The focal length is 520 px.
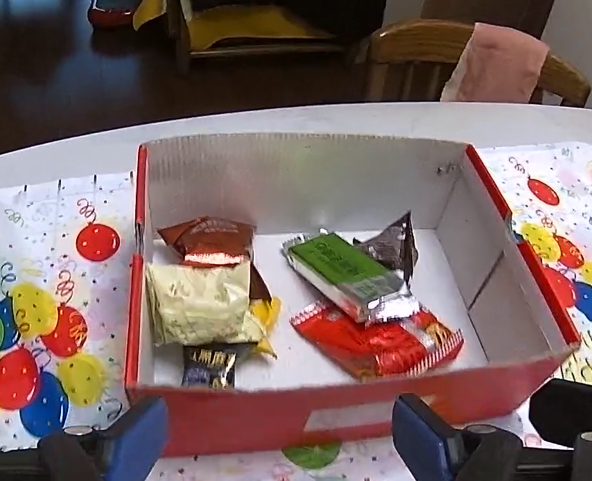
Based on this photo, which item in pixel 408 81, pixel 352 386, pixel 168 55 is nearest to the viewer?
pixel 352 386

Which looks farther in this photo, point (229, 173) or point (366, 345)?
point (229, 173)

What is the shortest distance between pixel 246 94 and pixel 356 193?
163.9 cm

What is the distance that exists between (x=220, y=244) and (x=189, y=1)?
66.48 inches

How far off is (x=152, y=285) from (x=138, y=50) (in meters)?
2.190

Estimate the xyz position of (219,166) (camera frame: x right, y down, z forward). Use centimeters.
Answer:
(-6.2, -6.1, 41.8)

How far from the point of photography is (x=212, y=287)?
347 mm

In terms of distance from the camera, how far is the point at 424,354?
1.213ft

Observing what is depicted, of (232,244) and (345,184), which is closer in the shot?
(232,244)

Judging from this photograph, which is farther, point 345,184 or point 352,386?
point 345,184

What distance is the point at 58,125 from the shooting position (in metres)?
1.787

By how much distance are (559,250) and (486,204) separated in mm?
177

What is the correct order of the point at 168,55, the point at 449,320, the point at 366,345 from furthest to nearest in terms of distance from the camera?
the point at 168,55
the point at 449,320
the point at 366,345

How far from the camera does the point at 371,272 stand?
40.9 cm

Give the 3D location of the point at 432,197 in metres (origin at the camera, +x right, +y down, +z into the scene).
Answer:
(0.128, -0.041, 0.478)

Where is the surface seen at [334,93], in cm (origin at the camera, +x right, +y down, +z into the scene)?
(15.8, -59.8, 205.5)

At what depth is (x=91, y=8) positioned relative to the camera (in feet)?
7.555

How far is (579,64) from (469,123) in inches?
29.58

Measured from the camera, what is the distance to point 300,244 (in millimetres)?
450

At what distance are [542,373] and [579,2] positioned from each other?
119.3 cm

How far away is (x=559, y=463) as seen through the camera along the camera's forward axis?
8.6 cm

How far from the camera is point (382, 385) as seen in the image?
27.1 cm

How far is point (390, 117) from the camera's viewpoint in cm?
65.0
